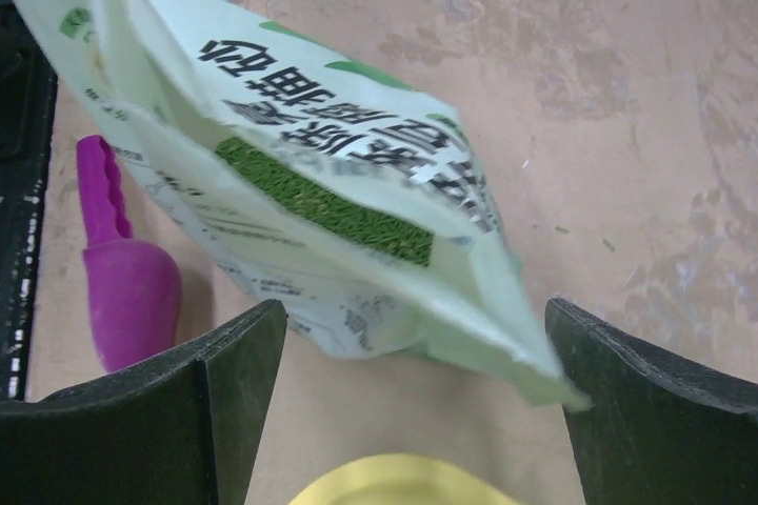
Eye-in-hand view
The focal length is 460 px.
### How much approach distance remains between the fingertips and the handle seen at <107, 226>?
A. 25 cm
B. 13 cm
B

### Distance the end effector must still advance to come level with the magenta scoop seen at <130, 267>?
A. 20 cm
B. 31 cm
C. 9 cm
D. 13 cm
C

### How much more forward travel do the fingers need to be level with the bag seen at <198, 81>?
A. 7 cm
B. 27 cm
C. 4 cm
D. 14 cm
A

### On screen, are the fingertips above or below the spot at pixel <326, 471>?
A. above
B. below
A

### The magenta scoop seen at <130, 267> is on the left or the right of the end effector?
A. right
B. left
B

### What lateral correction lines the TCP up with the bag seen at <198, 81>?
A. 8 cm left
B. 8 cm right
A

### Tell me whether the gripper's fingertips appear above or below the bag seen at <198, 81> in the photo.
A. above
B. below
B

